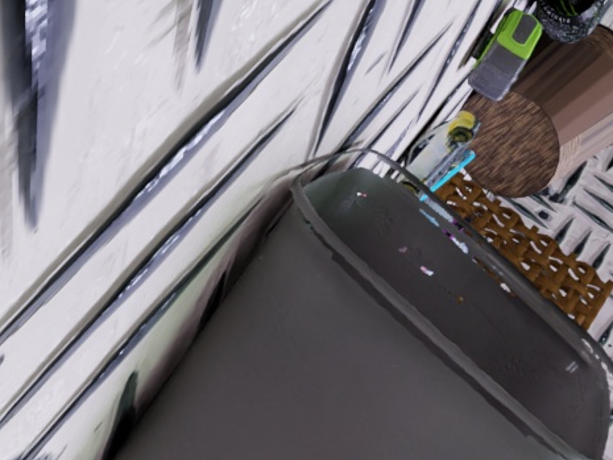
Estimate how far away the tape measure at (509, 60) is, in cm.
84.5
